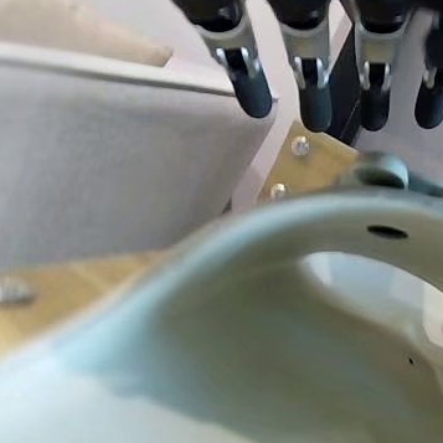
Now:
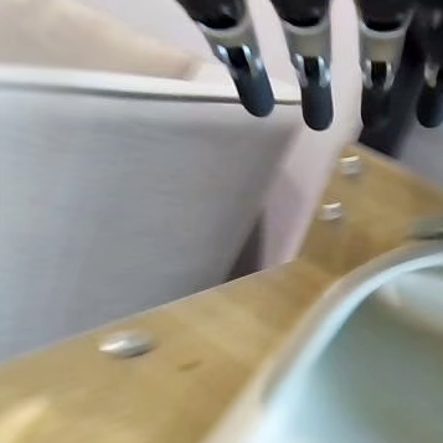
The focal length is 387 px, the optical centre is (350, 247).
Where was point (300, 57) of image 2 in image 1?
on the gripper
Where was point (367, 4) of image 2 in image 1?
on the gripper
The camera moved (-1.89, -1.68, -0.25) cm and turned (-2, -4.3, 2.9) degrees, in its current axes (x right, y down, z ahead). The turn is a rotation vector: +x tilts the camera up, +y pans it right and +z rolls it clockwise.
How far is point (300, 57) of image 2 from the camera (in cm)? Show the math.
Same point in image 1: it moves with the camera, so can't triangulate
Depth ≈ 15.1 cm
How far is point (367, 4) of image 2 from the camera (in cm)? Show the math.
Same point in image 1: it moves with the camera, so can't triangulate
Depth ≈ 11.7 cm
